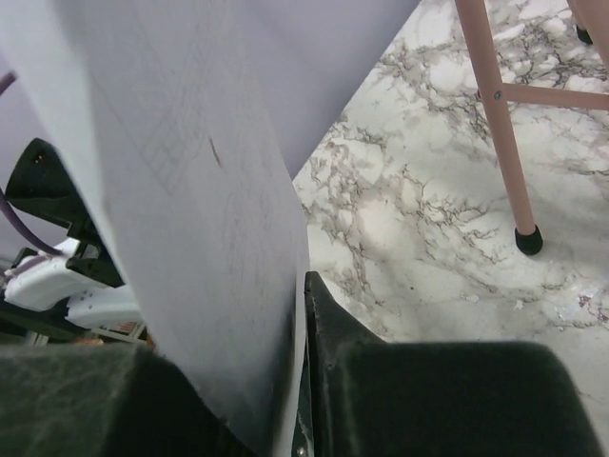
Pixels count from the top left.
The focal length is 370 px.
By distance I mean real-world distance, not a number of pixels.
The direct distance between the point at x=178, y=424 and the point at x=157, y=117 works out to 0.046 meters.
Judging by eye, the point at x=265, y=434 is 0.085 meters from the camera.
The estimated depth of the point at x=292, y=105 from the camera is 0.695 meters.
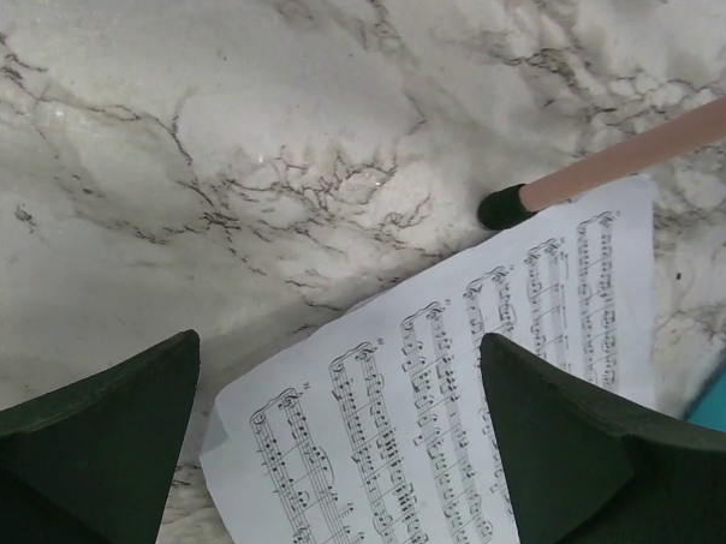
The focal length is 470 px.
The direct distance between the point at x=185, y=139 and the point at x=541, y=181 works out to 0.152 meters.
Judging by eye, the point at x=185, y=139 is 0.172 meters from the camera.
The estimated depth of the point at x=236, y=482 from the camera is 0.190 meters.
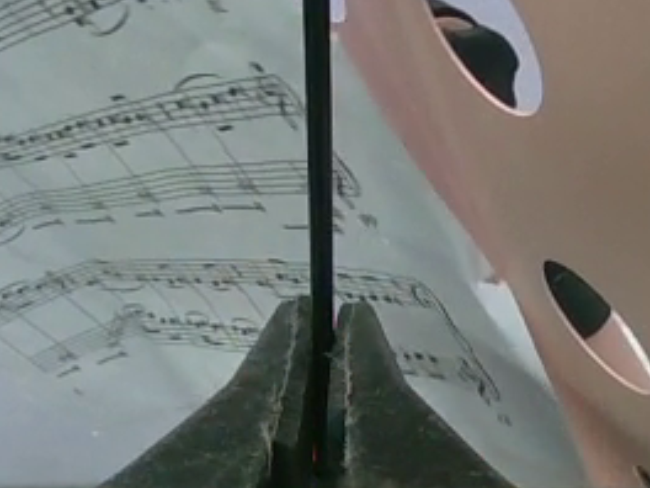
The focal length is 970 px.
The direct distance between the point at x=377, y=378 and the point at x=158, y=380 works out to 0.165 meters.
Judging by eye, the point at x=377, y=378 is 0.109 meters from the camera.
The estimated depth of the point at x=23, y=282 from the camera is 0.244 meters.
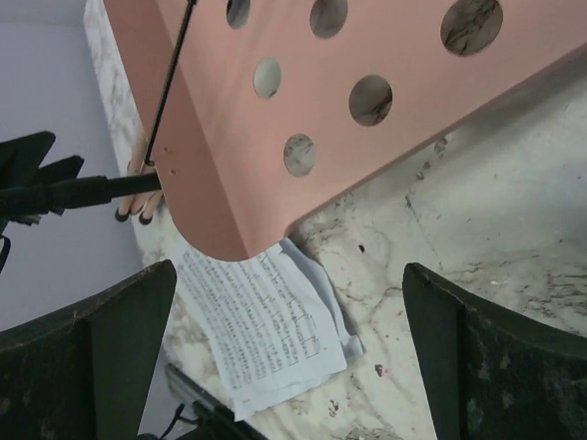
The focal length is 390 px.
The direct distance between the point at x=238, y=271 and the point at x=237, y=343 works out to 0.112 meters.
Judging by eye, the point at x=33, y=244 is 0.742 meters from the camera.
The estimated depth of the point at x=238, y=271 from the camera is 0.399 meters.
